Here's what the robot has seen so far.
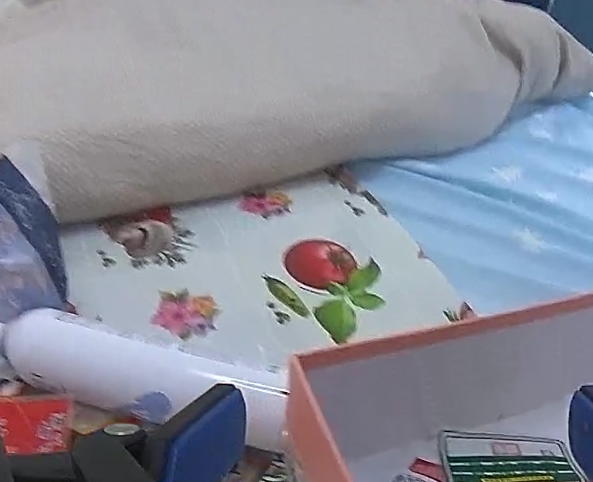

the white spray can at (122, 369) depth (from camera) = 42.5cm.
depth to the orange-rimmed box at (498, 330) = 40.6cm.
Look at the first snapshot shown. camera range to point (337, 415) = 39.6cm.
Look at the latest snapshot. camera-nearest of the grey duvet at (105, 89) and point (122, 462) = Point (122, 462).
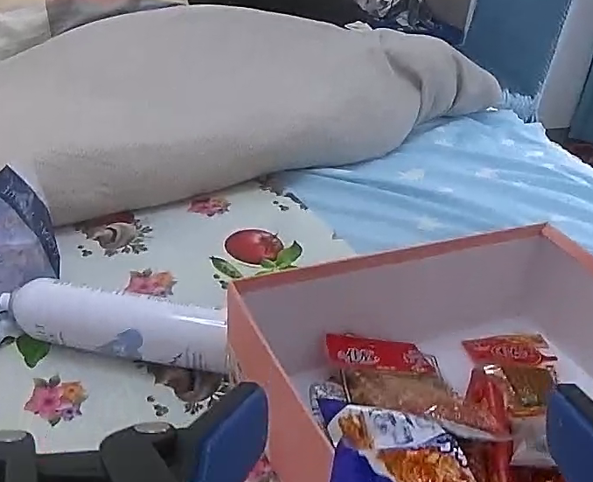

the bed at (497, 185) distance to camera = 95.1cm.
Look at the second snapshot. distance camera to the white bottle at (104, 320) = 56.7cm.
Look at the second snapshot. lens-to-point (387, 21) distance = 212.5cm.
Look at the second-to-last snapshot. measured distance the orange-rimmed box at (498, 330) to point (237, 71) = 44.5cm.
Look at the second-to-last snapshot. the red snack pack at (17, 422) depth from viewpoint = 41.8cm.
